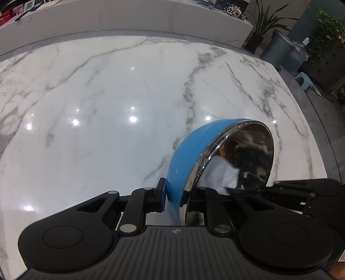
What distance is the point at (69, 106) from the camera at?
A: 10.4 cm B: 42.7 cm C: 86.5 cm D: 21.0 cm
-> D
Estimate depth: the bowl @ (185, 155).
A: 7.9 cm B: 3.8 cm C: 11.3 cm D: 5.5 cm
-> C
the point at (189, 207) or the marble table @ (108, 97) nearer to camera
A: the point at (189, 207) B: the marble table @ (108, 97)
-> A
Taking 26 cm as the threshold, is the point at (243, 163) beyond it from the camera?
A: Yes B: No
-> B
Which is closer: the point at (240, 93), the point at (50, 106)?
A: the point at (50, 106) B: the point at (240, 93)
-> A
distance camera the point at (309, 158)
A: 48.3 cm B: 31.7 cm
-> B
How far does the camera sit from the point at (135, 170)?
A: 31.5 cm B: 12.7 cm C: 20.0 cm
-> C
